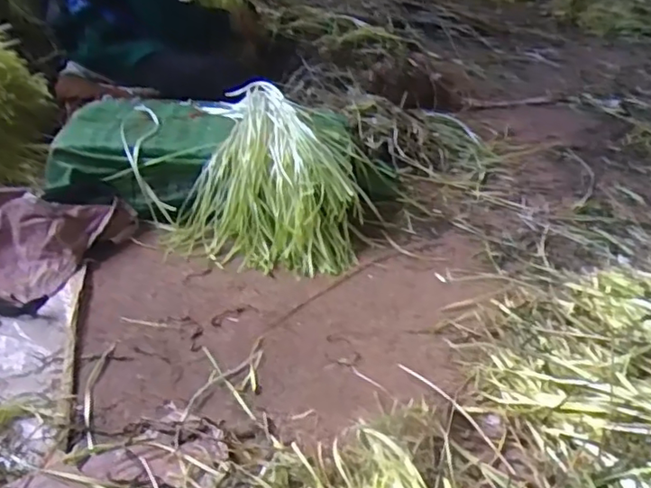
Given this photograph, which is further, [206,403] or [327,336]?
[327,336]

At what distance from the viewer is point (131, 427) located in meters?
0.897

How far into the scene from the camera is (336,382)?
100.7cm

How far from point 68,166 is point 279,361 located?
65.8cm

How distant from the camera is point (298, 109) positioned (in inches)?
55.83

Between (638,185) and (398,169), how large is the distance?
0.636m

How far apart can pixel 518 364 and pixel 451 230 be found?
19.32 inches

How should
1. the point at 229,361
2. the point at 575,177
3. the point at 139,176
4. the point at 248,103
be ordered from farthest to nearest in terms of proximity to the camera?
the point at 575,177, the point at 248,103, the point at 139,176, the point at 229,361

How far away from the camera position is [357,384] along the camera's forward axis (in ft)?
3.270

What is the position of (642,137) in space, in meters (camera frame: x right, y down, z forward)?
(0.994, -0.335, 1.973)

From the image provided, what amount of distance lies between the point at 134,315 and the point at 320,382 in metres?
0.359

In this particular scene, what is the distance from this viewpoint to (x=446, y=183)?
5.408 feet

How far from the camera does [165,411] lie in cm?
91.9

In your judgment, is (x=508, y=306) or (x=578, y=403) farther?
(x=508, y=306)

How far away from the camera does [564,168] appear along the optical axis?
1758mm

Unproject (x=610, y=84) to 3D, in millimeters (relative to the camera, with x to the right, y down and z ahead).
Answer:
(1108, -621, 2442)

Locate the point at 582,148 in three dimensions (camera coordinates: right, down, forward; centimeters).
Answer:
(76.2, -28.5, 186.9)

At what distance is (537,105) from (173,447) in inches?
73.92

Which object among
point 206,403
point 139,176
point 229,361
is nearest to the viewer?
point 206,403

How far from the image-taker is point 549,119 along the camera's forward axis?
6.989ft

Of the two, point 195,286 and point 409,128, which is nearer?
point 195,286

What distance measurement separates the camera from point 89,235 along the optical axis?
1.261m

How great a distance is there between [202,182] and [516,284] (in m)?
0.672
